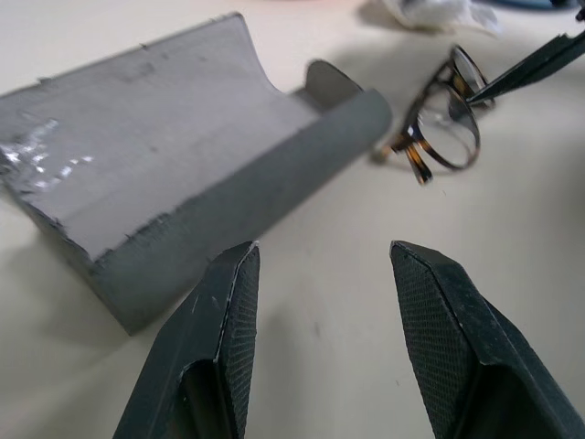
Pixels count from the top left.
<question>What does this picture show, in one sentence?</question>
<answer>A pair of tortoiseshell glasses and an open grey case lie on a pale surface, with dark gripper fingers in the foreground.</answer>
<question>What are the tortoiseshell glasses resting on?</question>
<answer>A pale tabletop-like surface</answer>
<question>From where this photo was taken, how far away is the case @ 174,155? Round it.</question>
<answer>18 cm</answer>
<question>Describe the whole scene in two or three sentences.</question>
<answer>Two dark gripper fingers with textured inner faces reach in from the bottom over a pale surface. A worn grey case-like object lies on the left, and a pair of tortoiseshell glasses sits towards the upper right, with a dark pointed object reaching in beside it. Something whitish and something blue are blurred at the top edge.</answer>
